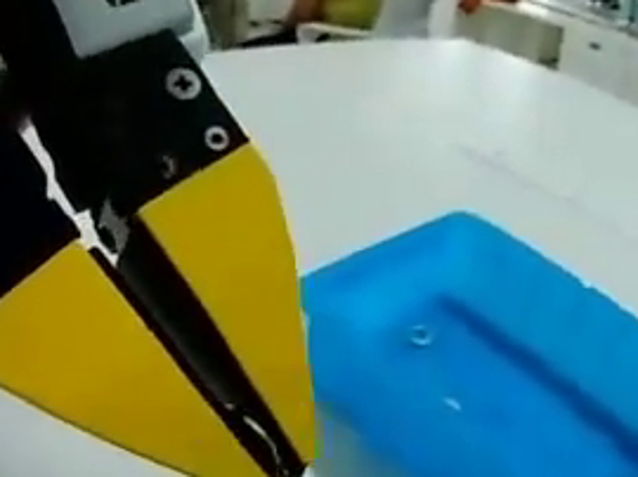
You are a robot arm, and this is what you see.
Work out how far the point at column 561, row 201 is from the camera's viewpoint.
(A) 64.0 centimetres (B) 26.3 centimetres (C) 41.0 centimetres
C

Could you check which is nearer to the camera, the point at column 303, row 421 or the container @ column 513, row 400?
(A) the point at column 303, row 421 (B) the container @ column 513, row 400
A

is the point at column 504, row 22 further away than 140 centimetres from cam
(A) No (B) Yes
B

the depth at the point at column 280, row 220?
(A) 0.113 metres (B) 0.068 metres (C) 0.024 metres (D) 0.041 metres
B

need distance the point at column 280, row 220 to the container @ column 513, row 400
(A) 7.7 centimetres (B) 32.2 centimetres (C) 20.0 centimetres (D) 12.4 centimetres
C

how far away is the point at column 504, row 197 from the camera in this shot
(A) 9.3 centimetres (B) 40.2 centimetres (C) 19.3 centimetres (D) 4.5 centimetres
B

